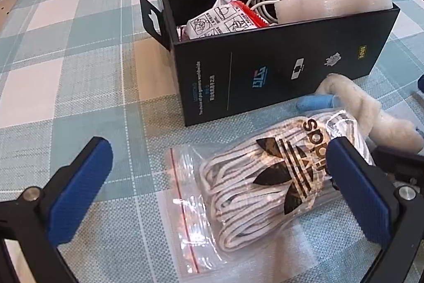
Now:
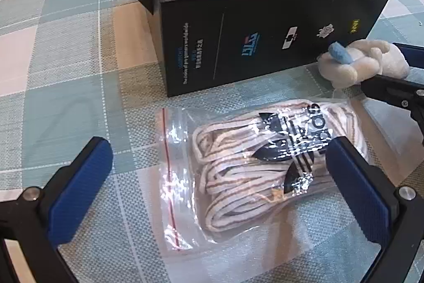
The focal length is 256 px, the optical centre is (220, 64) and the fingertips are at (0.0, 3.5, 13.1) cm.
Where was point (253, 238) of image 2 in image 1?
[259, 256]
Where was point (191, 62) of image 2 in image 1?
[205, 95]
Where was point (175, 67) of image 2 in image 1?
[190, 100]
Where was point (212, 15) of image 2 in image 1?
[221, 54]
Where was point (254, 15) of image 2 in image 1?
[262, 51]
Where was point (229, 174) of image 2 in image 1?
[233, 202]
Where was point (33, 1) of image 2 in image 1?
[58, 34]
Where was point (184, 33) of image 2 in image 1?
[197, 70]
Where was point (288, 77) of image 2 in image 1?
[297, 105]
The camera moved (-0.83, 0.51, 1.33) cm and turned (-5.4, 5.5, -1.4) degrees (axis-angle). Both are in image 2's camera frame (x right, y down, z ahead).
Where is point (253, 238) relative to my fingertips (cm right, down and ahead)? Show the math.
In image 1: (259, 256)
Lens distortion: too large to triangulate
Estimated depth ≈ 10.9 cm
Right of the camera ≈ 1.7 cm
Down from the camera ≈ 9.0 cm
From the fingertips = (right, down, depth) - fingertips = (1.7, 9.0, 10.9) - (0.0, 3.5, 13.1) = (1.7, 5.5, -2.2) cm
If I closed now, would that point be between the fingertips? no
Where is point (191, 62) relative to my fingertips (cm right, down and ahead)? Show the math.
In image 1: (205, 95)
Lens distortion: small
Without the rotation = (205, 95) rotated by (5.4, -5.5, 1.4) degrees = (180, 70)
Disparity in x = 180 - 191 = -11 px
Pixels from centre = 180 - 220 = -40 px
Depth = (focal length * move right - pixels from centre * move ahead) / disparity = (256 * (-0.83) - (-40) * 1.33) / (-11) = (-212.48 - (-53.2)) / (-11) = -159.28 / (-11) = 14.5 cm
Right of the camera = (x - centre x) * depth / focal length = (191 - 220) * 14.5 / 256 = -1.6 cm
Down from the camera = (y - centre y) * depth / focal length = (62 - 64) * 14.5 / 256 = -0.1 cm
From the fingertips = (right, down, depth) - fingertips = (-1.6, -0.1, 14.5) - (0.0, 3.5, 13.1) = (-1.6, -3.6, 1.4) cm
If I closed now, would that point be between the fingertips? no
